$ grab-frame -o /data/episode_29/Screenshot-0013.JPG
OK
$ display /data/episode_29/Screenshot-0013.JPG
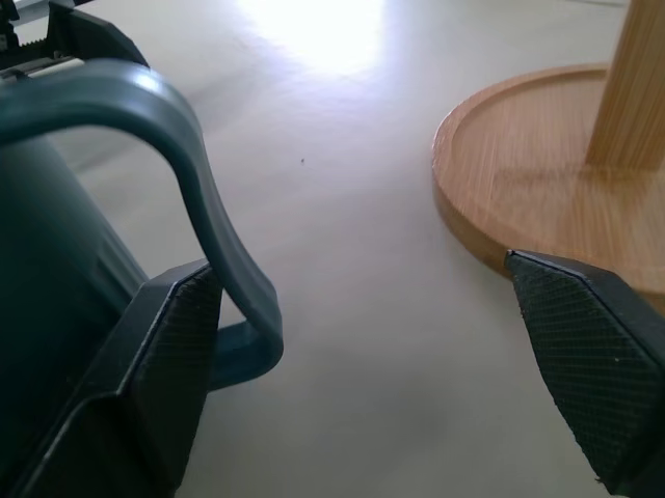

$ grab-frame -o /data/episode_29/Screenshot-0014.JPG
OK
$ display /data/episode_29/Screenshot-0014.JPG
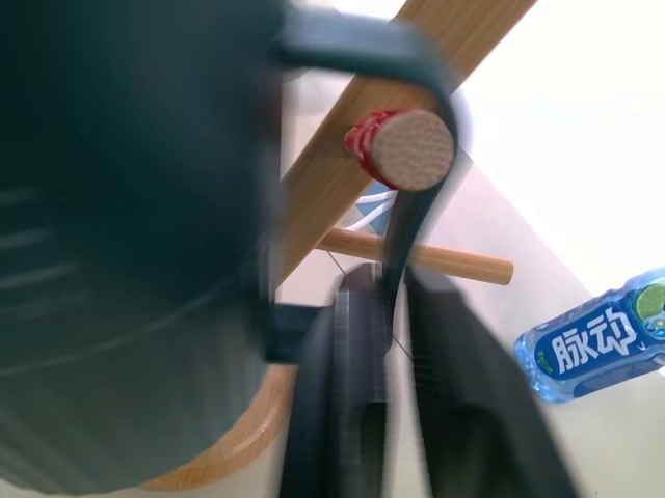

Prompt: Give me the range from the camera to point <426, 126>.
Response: 6.6 cm

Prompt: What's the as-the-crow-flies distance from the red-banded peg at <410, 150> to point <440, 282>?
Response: 3.0 cm

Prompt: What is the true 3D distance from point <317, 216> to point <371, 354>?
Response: 6.6 cm

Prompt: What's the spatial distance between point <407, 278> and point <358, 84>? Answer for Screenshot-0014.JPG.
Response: 4.4 cm

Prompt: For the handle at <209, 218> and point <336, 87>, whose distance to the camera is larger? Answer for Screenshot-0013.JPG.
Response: point <336, 87>

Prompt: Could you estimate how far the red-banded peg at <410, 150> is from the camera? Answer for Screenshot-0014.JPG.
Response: 6.7 cm

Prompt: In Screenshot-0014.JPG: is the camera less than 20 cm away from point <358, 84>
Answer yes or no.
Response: yes

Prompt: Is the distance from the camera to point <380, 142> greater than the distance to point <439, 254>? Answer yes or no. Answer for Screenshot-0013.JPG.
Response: yes

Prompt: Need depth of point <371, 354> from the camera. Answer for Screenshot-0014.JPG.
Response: 6.7 cm

